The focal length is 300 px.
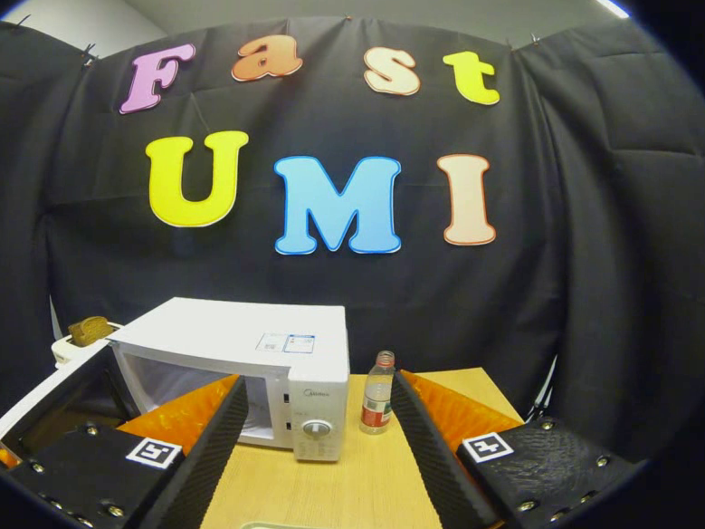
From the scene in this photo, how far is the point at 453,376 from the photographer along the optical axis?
28.25 inches

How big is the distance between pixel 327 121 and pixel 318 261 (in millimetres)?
457

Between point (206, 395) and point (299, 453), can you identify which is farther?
point (299, 453)

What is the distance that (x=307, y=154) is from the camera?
2.444ft

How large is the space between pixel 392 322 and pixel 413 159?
0.531m

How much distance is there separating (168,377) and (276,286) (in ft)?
1.325

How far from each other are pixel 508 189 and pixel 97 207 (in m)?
1.320

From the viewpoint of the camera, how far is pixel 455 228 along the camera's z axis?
0.793 meters

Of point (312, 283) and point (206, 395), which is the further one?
point (312, 283)

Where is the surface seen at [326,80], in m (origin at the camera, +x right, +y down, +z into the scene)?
(-0.059, -0.638, 0.717)

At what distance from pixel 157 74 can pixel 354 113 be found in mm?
730

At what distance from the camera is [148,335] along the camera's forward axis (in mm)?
393

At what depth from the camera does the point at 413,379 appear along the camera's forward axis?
135mm

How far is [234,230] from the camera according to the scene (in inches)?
29.56

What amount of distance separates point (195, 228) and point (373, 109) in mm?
660

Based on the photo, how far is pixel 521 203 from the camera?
0.786 metres

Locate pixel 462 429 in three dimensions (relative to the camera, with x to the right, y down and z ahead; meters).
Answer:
(0.043, 0.069, 0.086)

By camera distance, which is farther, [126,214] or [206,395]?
[126,214]

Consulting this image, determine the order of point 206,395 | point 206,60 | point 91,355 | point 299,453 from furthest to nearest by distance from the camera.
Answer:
point 206,60
point 299,453
point 91,355
point 206,395

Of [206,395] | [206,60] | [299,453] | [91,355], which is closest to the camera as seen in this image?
[206,395]

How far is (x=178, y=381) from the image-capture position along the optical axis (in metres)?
0.508

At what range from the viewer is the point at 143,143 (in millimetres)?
662

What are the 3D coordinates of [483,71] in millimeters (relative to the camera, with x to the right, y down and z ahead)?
(512, -778, 748)
